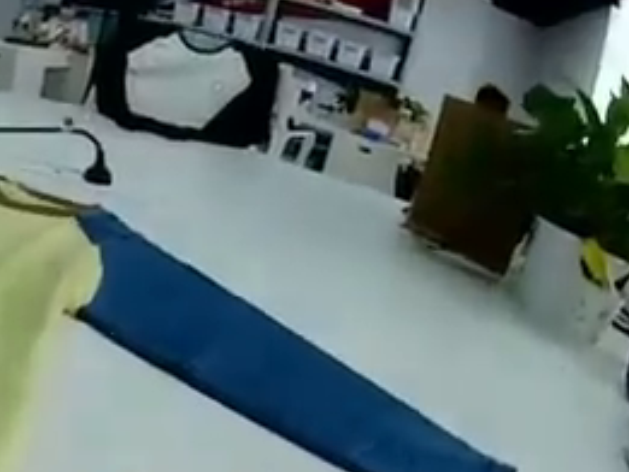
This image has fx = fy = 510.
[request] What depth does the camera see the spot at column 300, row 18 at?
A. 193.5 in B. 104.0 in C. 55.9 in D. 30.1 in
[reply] A
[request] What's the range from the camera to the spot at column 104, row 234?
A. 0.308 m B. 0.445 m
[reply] B
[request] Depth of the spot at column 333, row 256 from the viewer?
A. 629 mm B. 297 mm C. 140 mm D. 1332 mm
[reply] A
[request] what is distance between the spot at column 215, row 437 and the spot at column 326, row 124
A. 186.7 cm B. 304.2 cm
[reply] B
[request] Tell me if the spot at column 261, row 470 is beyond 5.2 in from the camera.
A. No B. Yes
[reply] B
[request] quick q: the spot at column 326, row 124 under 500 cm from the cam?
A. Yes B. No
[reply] A
